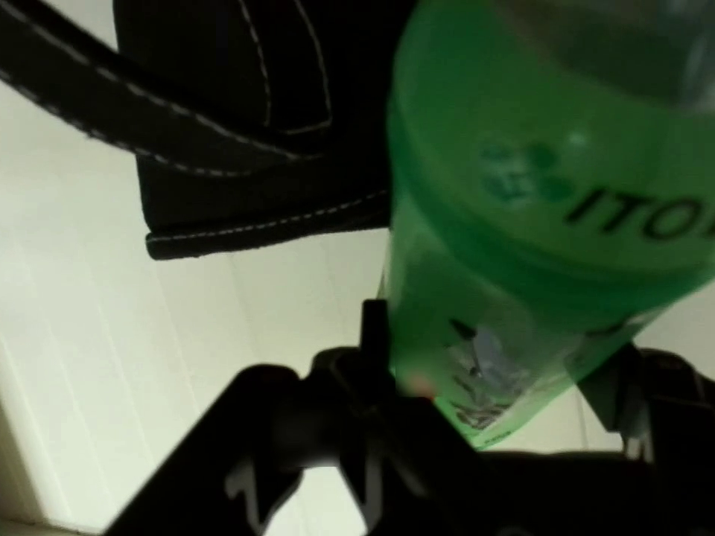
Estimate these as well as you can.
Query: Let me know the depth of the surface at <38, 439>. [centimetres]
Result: 62.7 centimetres
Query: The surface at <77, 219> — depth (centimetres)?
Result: 49.9 centimetres
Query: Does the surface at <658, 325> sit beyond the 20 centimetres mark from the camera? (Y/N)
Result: Y
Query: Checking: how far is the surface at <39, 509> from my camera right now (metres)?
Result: 0.672 metres
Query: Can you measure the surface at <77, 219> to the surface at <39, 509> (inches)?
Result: 15.8 inches
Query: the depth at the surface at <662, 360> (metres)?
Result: 0.122 metres
